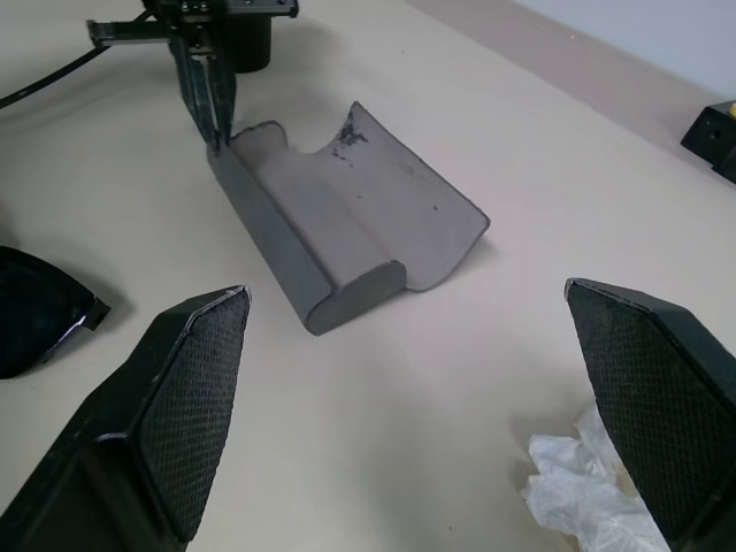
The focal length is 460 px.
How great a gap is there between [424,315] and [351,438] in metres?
0.080

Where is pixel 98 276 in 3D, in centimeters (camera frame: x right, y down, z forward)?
(-14.2, 0.1, 24.0)

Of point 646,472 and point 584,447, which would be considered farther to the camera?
point 584,447

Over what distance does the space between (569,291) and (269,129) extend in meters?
0.284

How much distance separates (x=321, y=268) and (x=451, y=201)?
4.39 inches

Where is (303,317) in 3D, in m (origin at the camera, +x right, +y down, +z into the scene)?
(-0.030, 0.022, 0.223)

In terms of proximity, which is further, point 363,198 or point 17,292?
point 363,198

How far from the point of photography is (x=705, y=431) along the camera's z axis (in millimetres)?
60

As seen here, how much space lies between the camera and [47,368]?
20.5cm

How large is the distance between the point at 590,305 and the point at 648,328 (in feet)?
0.059

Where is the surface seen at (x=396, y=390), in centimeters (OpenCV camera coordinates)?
(1.4, 5.4, 21.2)

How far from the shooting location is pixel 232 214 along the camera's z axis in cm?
28.5

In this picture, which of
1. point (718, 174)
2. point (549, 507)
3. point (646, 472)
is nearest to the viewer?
point (646, 472)

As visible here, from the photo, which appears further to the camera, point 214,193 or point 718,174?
point 718,174

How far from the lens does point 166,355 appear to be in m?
0.065

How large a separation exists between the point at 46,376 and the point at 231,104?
7.21 inches

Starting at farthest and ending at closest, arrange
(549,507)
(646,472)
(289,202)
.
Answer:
1. (289,202)
2. (549,507)
3. (646,472)

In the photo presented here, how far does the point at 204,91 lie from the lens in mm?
275

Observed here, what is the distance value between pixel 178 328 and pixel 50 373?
0.586ft

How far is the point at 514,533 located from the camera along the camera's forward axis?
17.4 cm

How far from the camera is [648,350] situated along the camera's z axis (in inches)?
2.81

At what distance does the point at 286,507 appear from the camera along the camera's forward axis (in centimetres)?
17.2

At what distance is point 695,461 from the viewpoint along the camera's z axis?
0.202 feet
